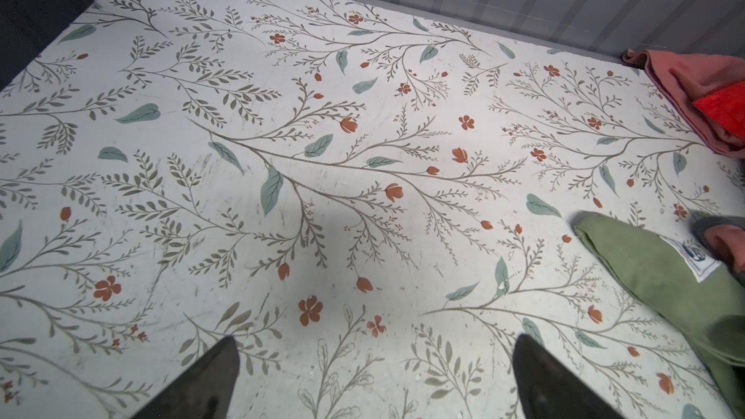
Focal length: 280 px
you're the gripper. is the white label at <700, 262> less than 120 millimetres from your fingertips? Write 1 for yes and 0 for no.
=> 0
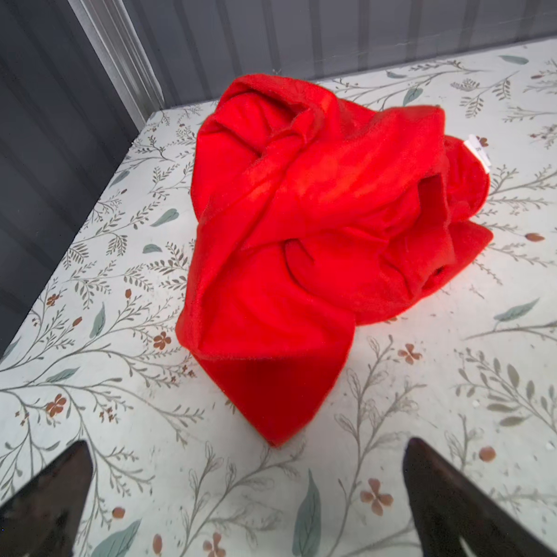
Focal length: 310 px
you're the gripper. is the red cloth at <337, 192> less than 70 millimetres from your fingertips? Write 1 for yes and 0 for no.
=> 0
